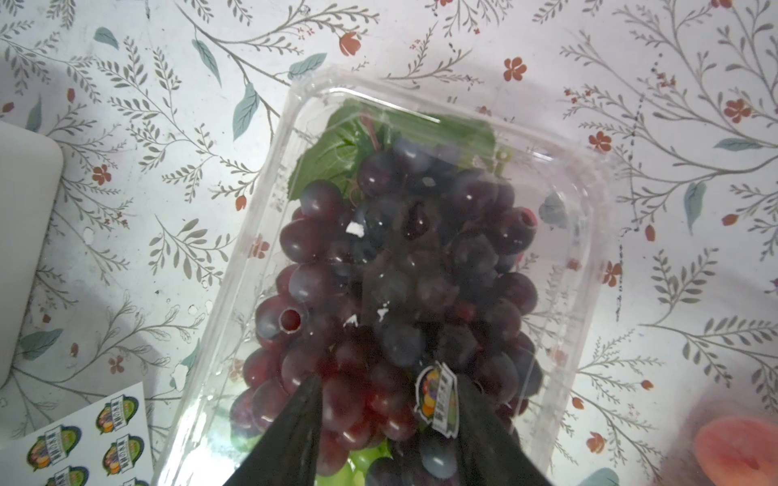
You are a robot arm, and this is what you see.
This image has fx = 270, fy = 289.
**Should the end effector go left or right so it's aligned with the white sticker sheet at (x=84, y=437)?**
left

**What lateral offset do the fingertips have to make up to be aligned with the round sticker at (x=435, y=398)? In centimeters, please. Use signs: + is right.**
2

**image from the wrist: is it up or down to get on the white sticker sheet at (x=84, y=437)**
down

